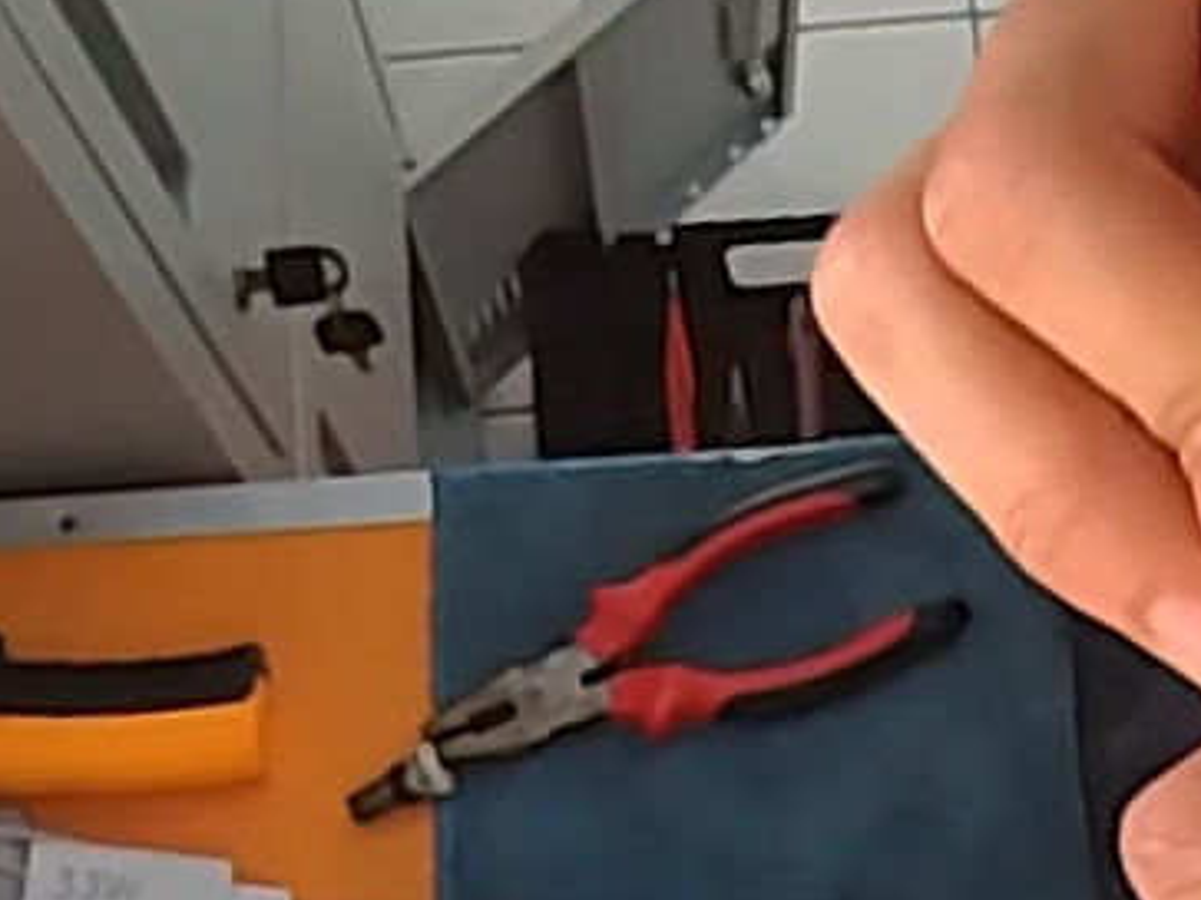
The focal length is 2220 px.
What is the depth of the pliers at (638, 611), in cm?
64.6
